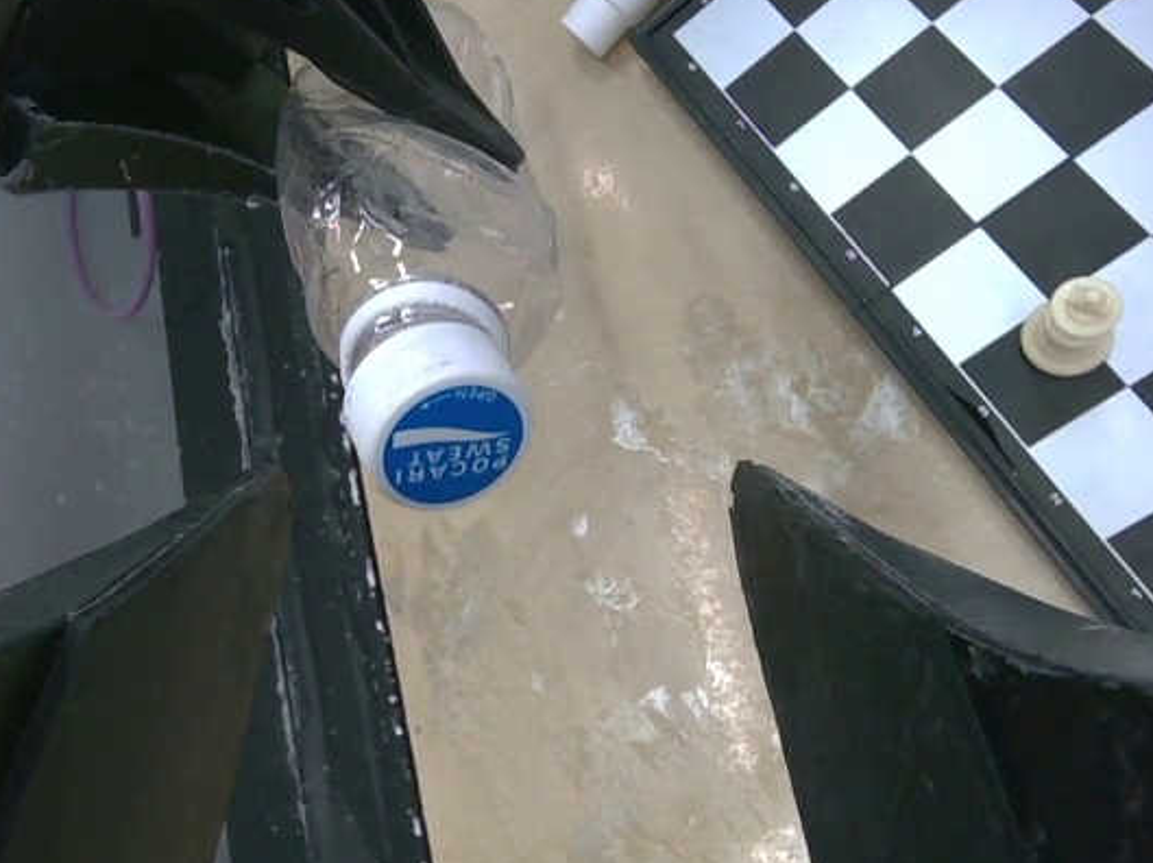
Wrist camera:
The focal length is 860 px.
(1) Give me the depth of the white cap seen at column 437, row 402.
Solution: 0.134 metres.
(2) What width must the gripper clear to close on the white cap seen at column 437, row 402?
Solution: 0.028 metres.
(3) How long does the white cap seen at column 437, row 402 measure from end to end?
Solution: 0.039 metres.
